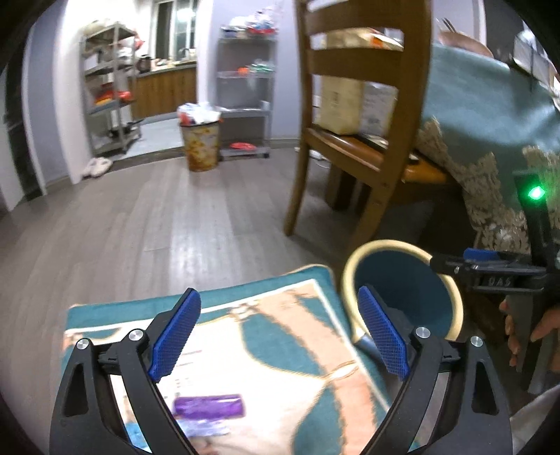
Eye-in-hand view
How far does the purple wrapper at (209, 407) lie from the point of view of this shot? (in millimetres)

The depth is 178 millimetres.

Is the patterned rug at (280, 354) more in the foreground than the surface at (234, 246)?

yes

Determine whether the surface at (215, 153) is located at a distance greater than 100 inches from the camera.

no

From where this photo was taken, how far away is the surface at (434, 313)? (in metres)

About 0.355 metres from the camera.

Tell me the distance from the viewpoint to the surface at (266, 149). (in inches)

That's 53.4 inches.

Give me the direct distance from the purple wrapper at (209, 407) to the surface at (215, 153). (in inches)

My estimate is 48.0 inches.

